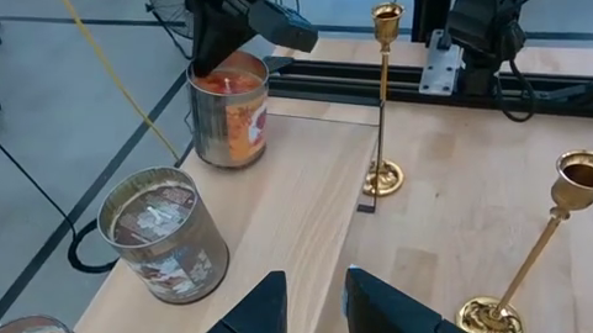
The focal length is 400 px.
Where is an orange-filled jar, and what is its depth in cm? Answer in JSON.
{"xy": [228, 94], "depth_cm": 35.2}
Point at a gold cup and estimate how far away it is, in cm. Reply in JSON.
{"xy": [589, 172], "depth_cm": 24.6}
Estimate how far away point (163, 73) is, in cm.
241.4
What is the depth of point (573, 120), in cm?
59.1
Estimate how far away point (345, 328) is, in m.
0.453
